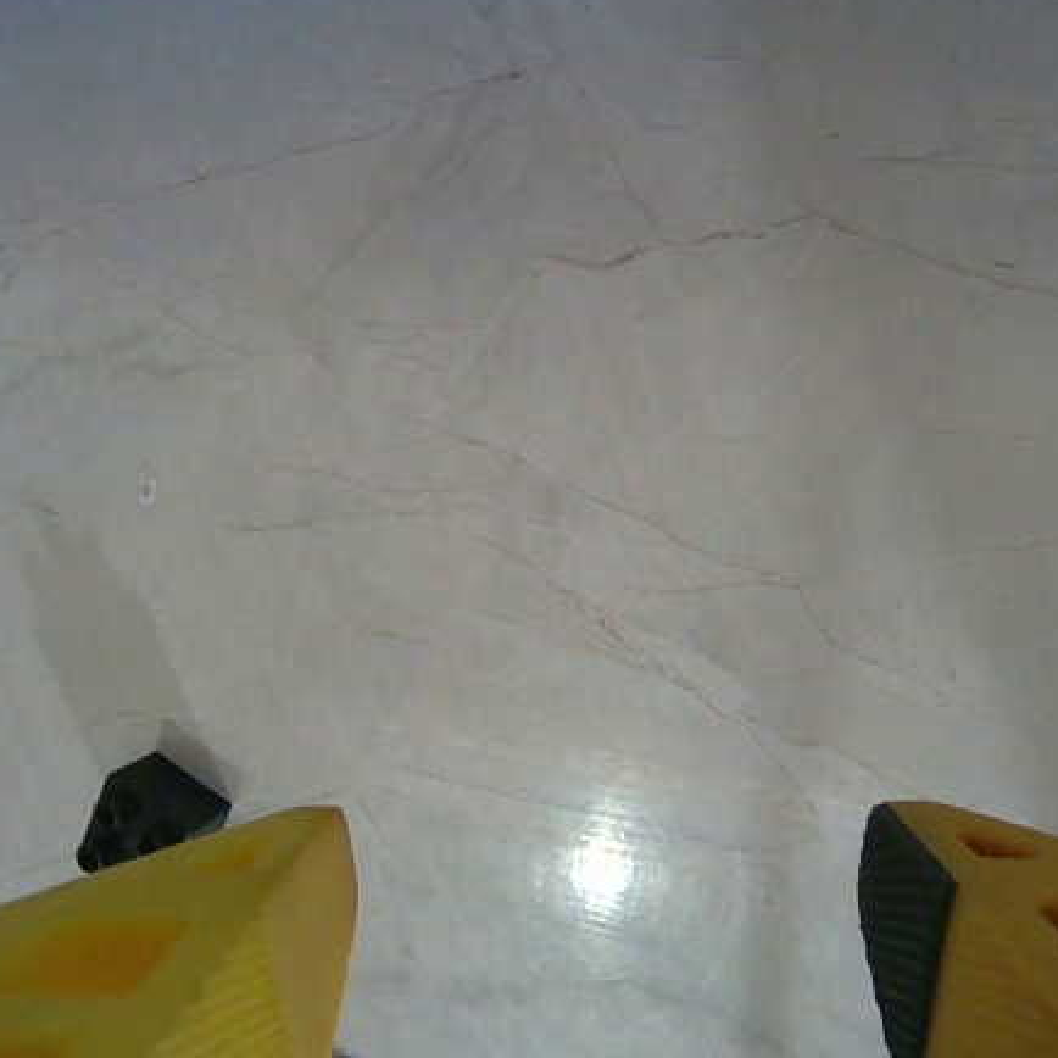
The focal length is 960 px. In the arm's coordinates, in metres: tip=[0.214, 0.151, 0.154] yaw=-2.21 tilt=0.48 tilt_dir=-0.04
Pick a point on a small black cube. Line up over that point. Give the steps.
Small black cube: at (152, 813)
Going straight down, the gripper lands at: (774, 601)
Offset right in the picture ≈ -0.175 m
Offset up in the picture ≈ -0.066 m
Picture right, in the arm's axes = (cos(yaw), sin(yaw)) = (cos(-2.21), sin(-2.21)) = (-0.597, -0.803)
Picture up, in the arm's axes = (-sin(yaw), cos(yaw)) = (0.803, -0.597)
Move = offset right · picture right + offset up · picture up = -0.175 · (-0.597, -0.803) + (-0.066) · (0.803, -0.597) = (0.051, 0.180) m
Goal = tip + move = (0.214, 0.151) + (0.051, 0.180) = (0.265, 0.331) m
Distance to move = √(0.051² + 0.180²) = 0.187 m
Lined up before moving (within 0.02 m)? 0.187 ≥ 0.02, so no
